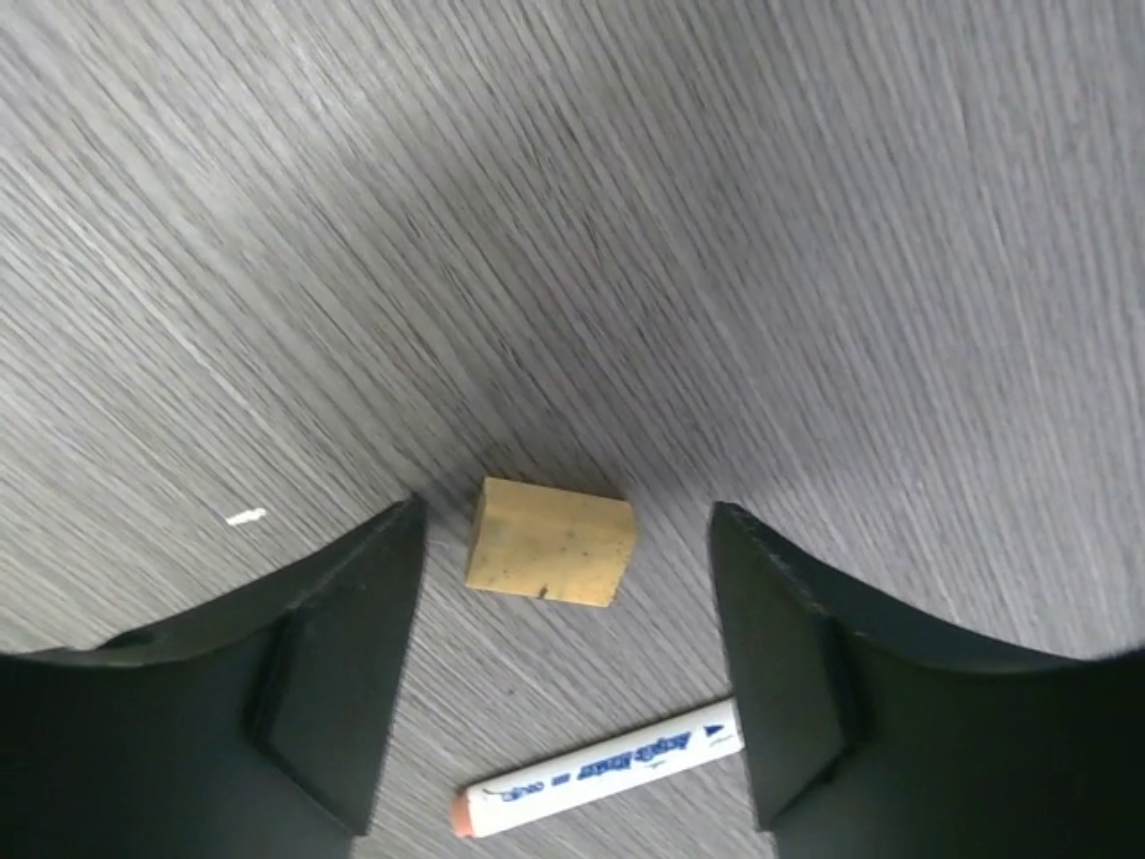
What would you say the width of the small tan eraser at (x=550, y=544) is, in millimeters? That'd be about 23 millimeters.
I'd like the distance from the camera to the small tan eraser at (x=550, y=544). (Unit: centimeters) The depth is 14 centimeters.
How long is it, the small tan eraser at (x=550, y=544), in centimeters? I'd guess 3 centimeters.
